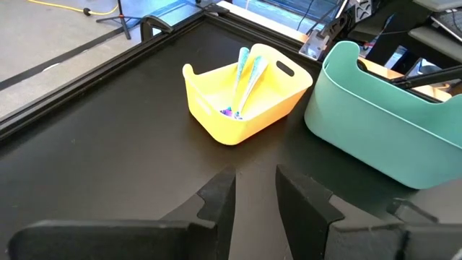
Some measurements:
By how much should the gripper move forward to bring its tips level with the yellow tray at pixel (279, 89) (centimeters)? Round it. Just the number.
37
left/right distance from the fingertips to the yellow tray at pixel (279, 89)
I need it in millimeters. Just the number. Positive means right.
80
